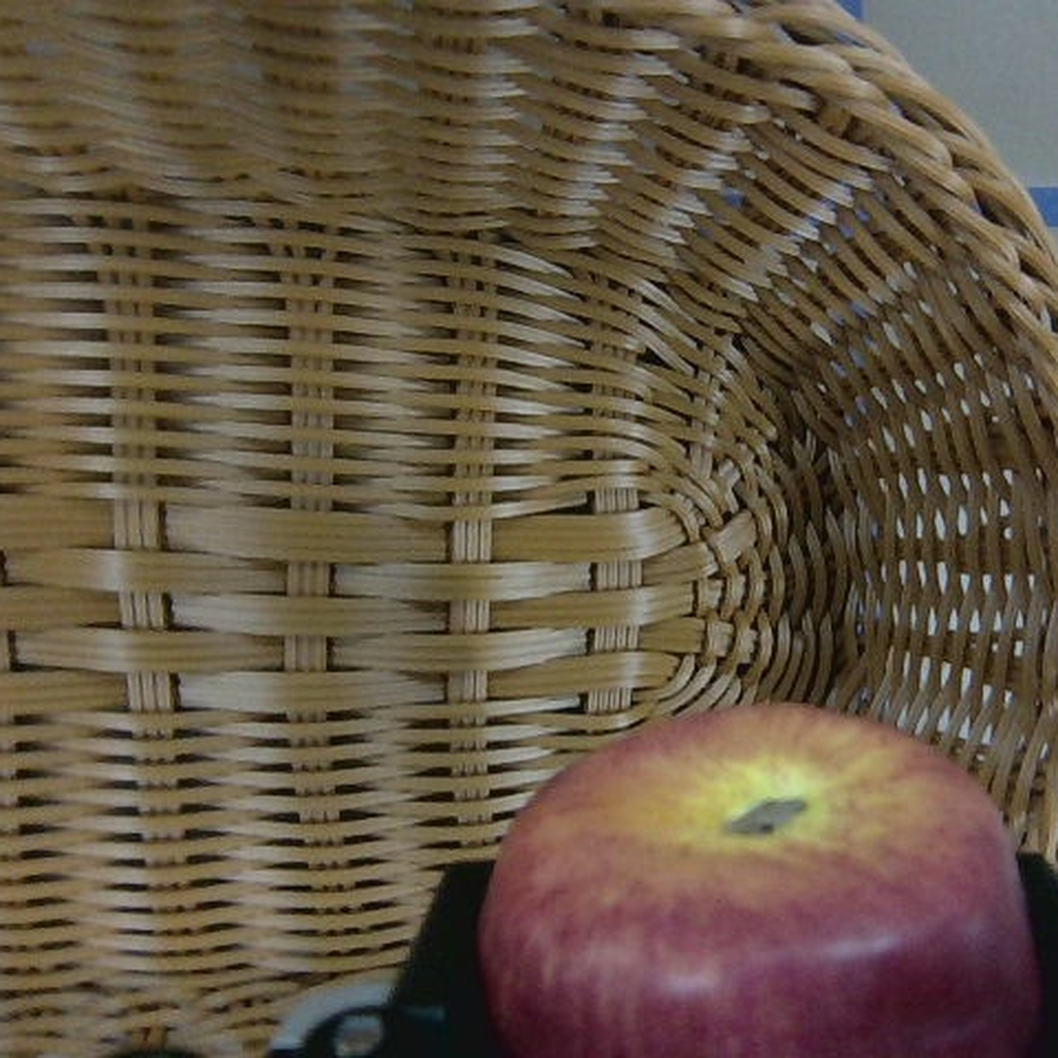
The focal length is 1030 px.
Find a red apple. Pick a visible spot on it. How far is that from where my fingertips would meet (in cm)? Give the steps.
Where the fingertips would meet: at (741, 898), depth ≈ 16.0 cm
Red apple: at (752, 880), depth ≈ 12.4 cm
Ahead = object depth - fingertip depth = 12.4 - 16.0 = -3.6 cm
Right of the fingertips ≈ -0.1 cm
Down from the fingertips ≈ -1.5 cm
Total distance = sqrt(ahead^2 + right^2 + down^2) = sqrt((-3.6)^2 + (-0.1)^2 + (-1.5)^2) = 3.9 cm
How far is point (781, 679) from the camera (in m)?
0.259
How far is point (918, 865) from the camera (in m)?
0.127
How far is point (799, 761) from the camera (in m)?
0.148
